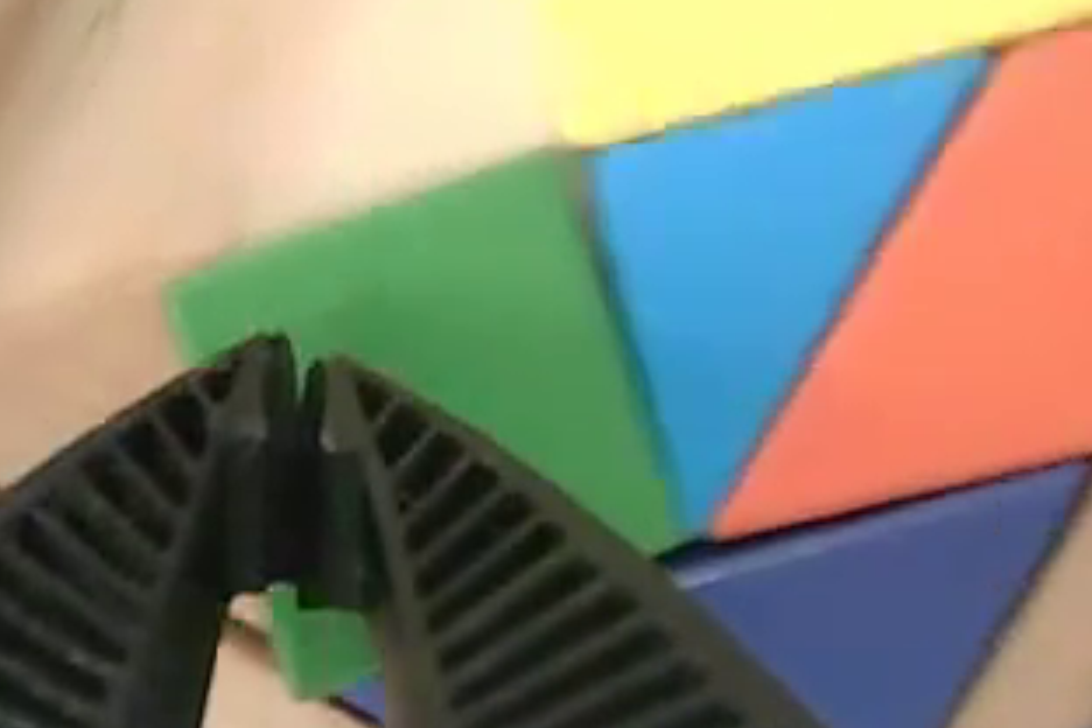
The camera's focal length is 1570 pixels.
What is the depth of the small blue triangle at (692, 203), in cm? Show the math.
Actual span ≈ 2.3 cm
Edge pixels: (608, 152), (844, 296)
Apparent span = √((844 - 608)² + (296 - 152)²) = 276 px
Depth = focal length × actual span / apparent span = 1570 × 2.3 / 276 = 13.1 cm
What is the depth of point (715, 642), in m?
0.094
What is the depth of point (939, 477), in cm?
13.2
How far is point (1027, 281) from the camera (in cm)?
13.1
